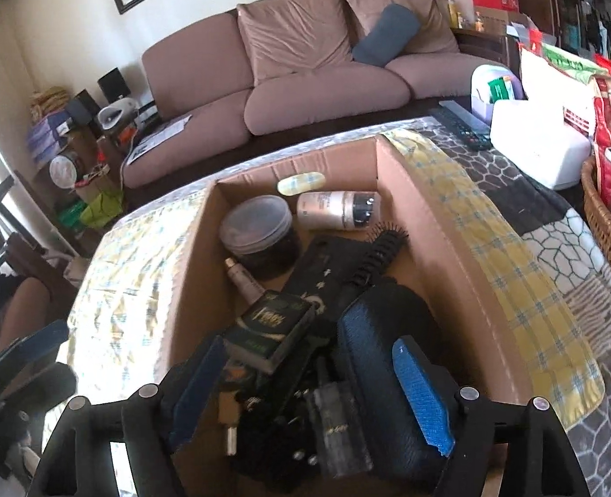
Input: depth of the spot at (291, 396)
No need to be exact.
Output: 186 mm from the camera.
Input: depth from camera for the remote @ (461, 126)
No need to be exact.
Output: That's 422 mm.
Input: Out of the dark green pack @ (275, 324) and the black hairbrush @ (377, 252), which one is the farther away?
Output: The black hairbrush, I'd say.
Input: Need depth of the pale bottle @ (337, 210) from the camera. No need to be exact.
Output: It's 306 mm away.
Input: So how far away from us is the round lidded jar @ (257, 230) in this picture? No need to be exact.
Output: About 291 mm.
